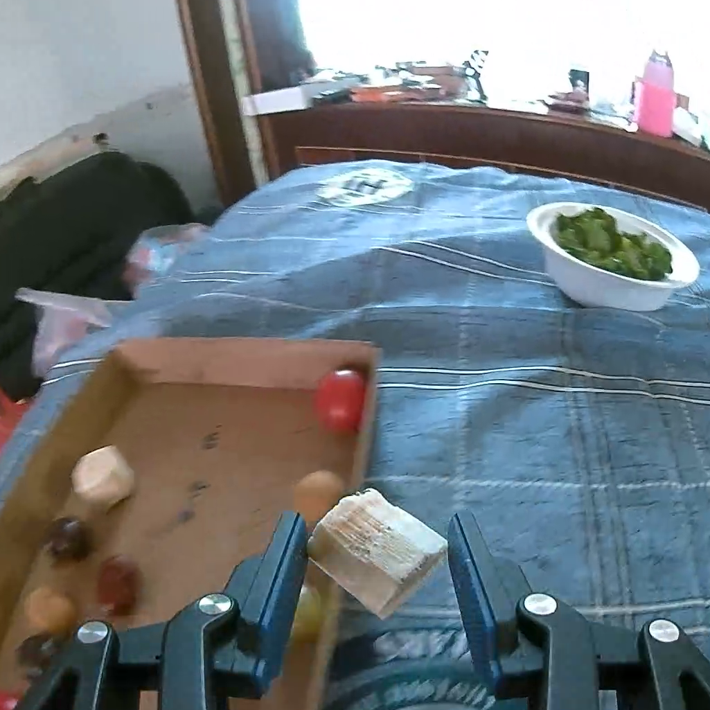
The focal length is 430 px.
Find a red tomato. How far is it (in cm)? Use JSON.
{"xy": [340, 399], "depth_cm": 22.4}
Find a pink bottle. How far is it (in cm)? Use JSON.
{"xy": [657, 98], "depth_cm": 46.3}
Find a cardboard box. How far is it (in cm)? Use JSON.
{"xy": [231, 361], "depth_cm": 26.2}
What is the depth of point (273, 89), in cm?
85.6
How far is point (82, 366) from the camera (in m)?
0.298
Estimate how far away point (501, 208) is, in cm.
44.2
